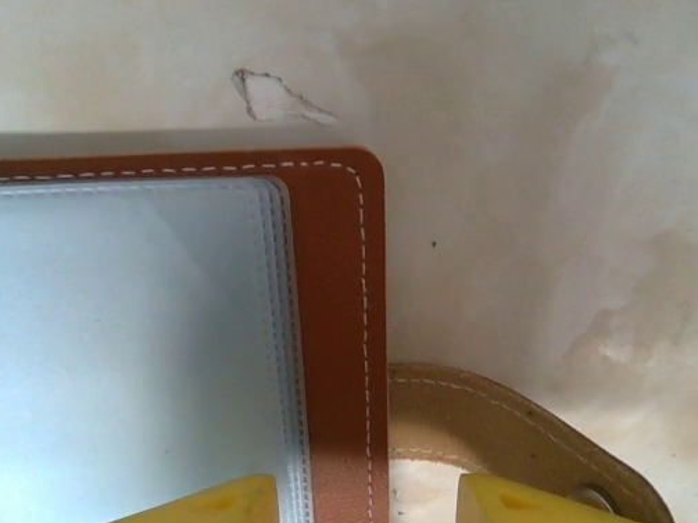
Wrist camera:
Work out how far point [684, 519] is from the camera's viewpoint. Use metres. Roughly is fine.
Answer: approx. 0.12 meters
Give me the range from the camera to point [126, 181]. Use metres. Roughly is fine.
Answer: approx. 0.09 meters
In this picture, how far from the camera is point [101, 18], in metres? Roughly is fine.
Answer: approx. 0.08 meters
